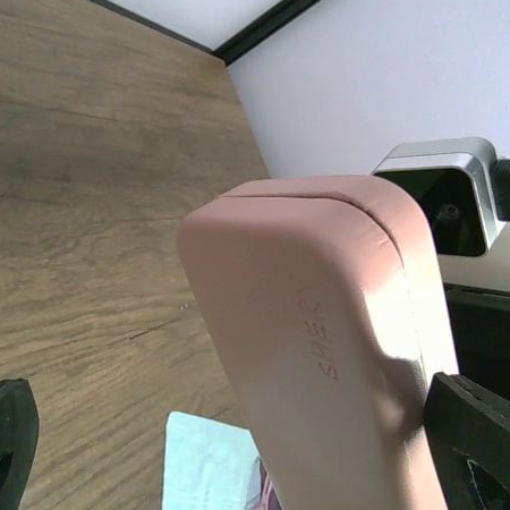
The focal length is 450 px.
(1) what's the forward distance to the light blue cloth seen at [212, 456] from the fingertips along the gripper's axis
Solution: 9.0 inches ahead.
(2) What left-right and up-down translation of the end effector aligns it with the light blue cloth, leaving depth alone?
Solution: Approximately 0.6 inches to the left and 11.6 inches down.
